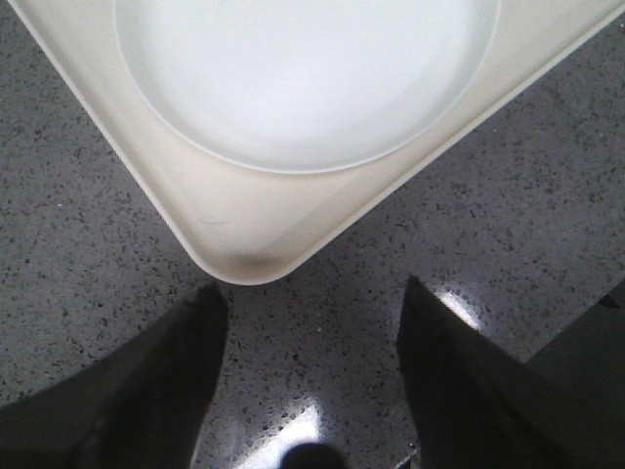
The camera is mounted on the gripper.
farther from camera: the spot at pixel <600, 427> than the spot at pixel <536, 254>? Return a boolean. Answer: False
The spot at pixel <459, 171> to the spot at pixel <536, 254>, how far? Reply in plain English. Answer: The distance is about 5.1 cm.
Guess how far the spot at pixel <573, 135> is from the lens. Reply in plain English. Answer: Approximately 22.6 cm.
What's the 3D distance the spot at pixel <552, 148> to the spot at pixel <573, 135>? Reply in plain English. Answer: Close to 1.2 cm.
Give an estimate of the distance between the spot at pixel <600, 427> and the spot at pixel <436, 50>. Reply in plain English. Answer: Close to 20.6 cm.
